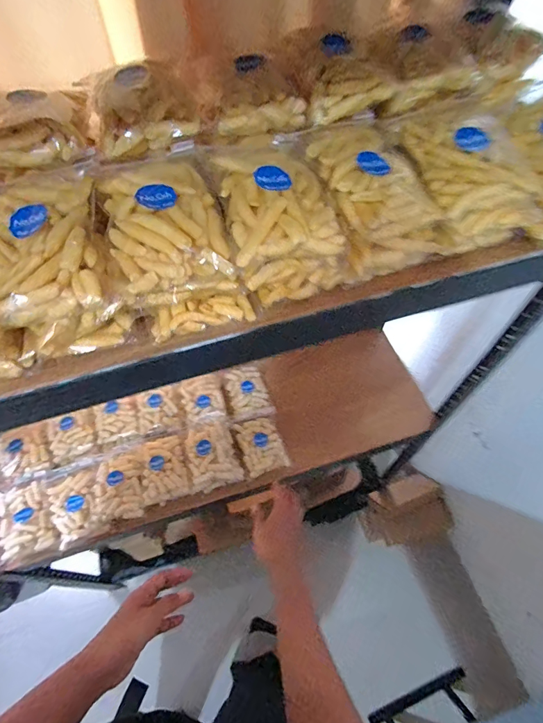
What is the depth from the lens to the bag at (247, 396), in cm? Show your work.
Opposite edges: (239, 367), (254, 418)
Actual span across the view ≈ 11.6 cm
Apparent span = √((254 - 239)² + (418 - 367)²) = 53 px
Focal length ≈ 400 px
Depth = focal length × actual span / apparent span = 400 × 11.6 / 53 = 87.5 cm
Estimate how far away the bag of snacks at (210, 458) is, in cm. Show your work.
Opposite edges: (201, 426), (220, 487)
Actual span across the view ≈ 12.4 cm
Apparent span = √((220 - 201)² + (487 - 426)²) = 64 px
Depth = focal length × actual span / apparent span = 400 × 12.4 / 64 = 77.5 cm
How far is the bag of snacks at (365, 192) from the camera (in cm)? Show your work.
Opposite edges: (338, 124), (405, 267)
Actual span across the view ≈ 13.8 cm
Apparent span = √((405 - 338)² + (267 - 124)²) = 158 px
Depth = focal length × actual span / apparent span = 400 × 13.8 / 158 = 34.9 cm
